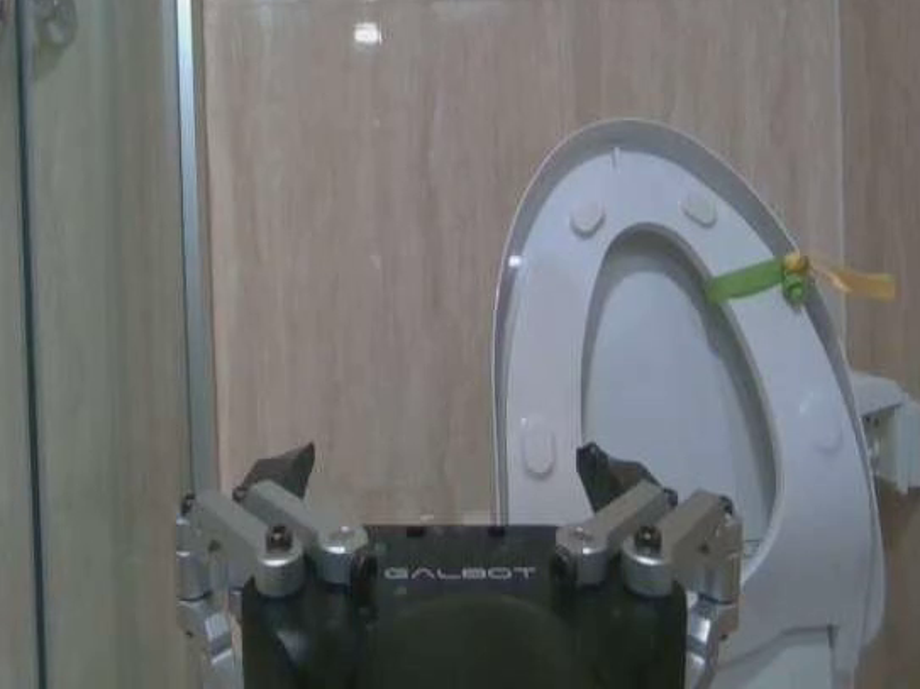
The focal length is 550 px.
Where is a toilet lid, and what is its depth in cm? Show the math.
Position in the image: (614, 351)
Endpoints: (496, 401), (850, 391)
Size in the image = √((850 − 496)² + (401 − 391)²) = 354 px
True size ≈ 36.8 cm
Distance = focal length × true size / size in the image = 550 × 36.8 / 354 = 57.2 cm
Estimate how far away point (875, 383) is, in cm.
79.2
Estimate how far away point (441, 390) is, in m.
0.913
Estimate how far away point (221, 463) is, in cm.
92.1
